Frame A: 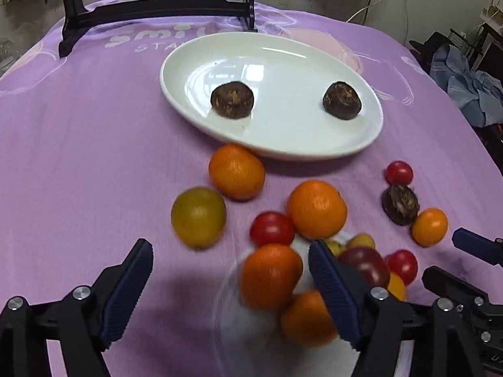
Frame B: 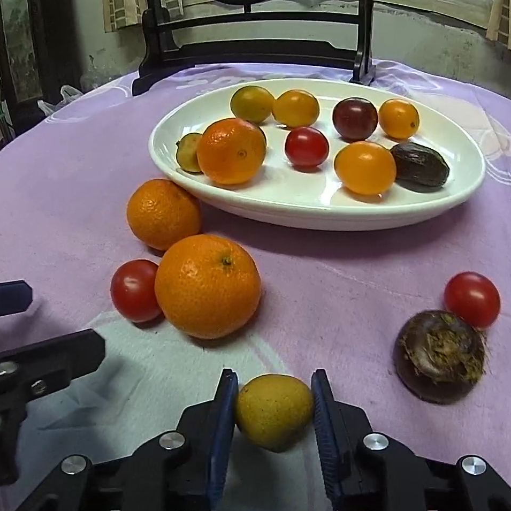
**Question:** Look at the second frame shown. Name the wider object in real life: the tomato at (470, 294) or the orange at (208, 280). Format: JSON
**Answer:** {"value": "orange"}

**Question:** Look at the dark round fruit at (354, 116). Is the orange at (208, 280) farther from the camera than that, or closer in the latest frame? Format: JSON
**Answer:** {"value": "closer"}

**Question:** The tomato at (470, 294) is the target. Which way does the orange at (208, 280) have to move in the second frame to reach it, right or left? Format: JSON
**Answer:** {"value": "right"}

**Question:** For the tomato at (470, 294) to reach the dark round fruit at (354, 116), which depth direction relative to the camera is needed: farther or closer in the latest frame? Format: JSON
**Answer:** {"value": "farther"}

